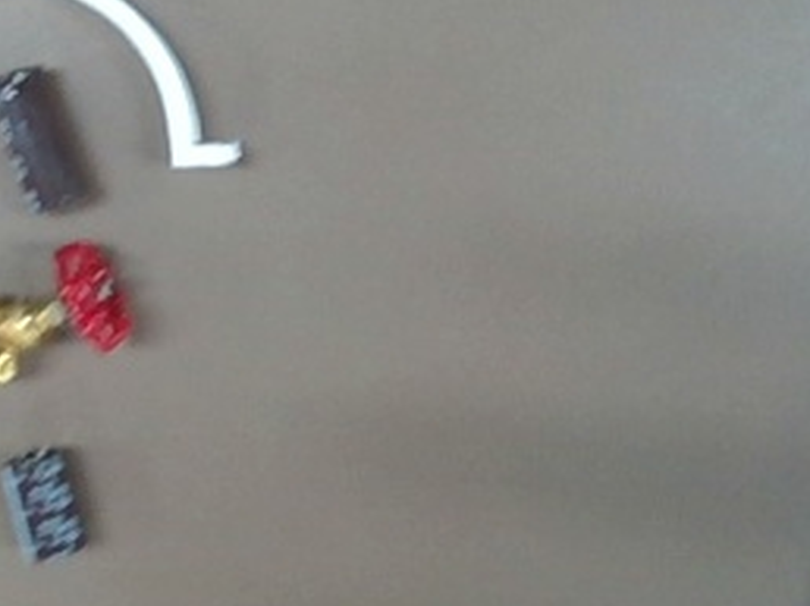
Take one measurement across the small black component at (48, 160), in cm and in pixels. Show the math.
True size: about 6.2 cm
Opposite edges: (13, 74), (68, 207)
Size in pixels = sqrt((68 - 13)^2 + (207 - 74)^2) = 144 px
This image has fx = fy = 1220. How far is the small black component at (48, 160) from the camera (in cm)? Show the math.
Depth = focal length * true size / size in pixels = 1220 * 6.2 / 144 = 52.5 cm
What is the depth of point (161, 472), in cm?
58.0
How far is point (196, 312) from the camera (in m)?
0.568
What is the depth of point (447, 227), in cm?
56.1
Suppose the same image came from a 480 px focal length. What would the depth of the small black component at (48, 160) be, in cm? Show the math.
Depth = focal length * true size / size in pixels = 480 * 6.2 / 144 = 20.7 cm
